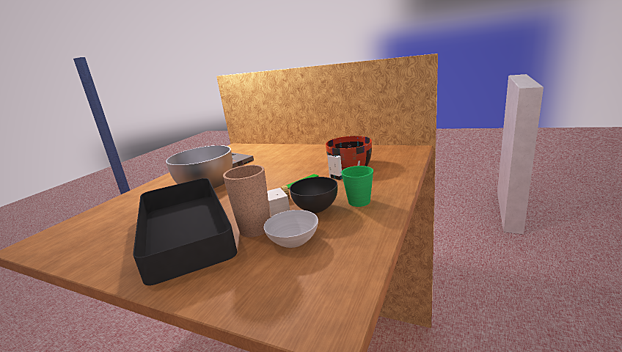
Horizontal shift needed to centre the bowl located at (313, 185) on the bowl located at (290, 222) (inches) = 6 in
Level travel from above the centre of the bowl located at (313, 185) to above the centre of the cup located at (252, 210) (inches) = 7 in
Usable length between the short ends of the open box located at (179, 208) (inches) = 15 in
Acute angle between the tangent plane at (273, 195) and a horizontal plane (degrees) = 1 degree
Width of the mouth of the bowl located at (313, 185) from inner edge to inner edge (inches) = 5 in
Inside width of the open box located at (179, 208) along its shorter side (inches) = 7 in
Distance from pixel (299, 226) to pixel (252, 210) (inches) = 4 in
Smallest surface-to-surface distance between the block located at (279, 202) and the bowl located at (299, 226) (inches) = 2 in
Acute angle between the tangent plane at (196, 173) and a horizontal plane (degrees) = 83 degrees
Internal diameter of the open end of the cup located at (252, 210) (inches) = 3 in
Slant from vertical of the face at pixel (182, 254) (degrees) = 0 degrees
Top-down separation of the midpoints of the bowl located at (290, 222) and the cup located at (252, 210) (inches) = 5 in
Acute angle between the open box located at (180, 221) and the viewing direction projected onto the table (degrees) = 22 degrees
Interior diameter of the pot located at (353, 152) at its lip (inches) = 6 in
